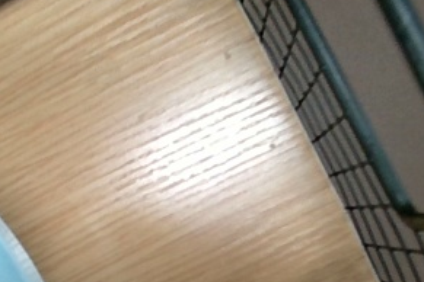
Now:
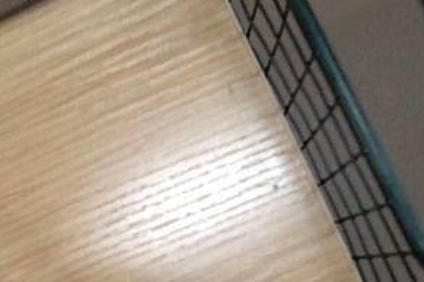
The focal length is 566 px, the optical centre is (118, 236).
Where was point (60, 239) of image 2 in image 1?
[76, 204]
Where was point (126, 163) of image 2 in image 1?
[132, 131]
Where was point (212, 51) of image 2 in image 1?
[208, 19]
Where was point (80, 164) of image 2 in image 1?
[90, 134]
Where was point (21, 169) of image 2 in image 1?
[36, 141]
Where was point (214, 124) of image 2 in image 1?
[213, 89]
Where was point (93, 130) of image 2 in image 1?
[101, 101]
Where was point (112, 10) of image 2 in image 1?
out of view
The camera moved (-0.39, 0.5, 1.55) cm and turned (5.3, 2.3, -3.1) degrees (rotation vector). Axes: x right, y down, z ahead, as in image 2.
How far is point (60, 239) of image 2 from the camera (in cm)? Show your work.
Same point in image 1: (76, 204)
Lens distortion: small
With the camera's turn undone = (76, 204) rotated by (-5.3, -2.3, 3.1) degrees = (54, 254)
Parallax in y = 254 - 239 = 15 px
Pixels from centre = 254 - 236 = 18 px
Depth = (focal length × move down - pixels from centre × move ahead) / parallax = (566 × 0.5 - 18 × 1.55) / 15 = (283 - 27.9) / 15 = 255.1 / 15 = 17.0 cm
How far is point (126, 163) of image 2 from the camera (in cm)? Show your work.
Same point in image 1: (132, 131)
Lens distortion: small
With the camera's turn undone = (132, 131) rotated by (-5.3, -2.3, 3.1) degrees = (113, 185)
Parallax in y = 185 - 163 = 22 px
Pixels from centre = 185 - 236 = -51 px
Depth = (focal length × move down - pixels from centre × move ahead) / parallax = (566 × 0.5 - (-51) × 1.55) / 22 = (283 - (-79.05)) / 22 = 362.05 / 22 = 16.5 cm
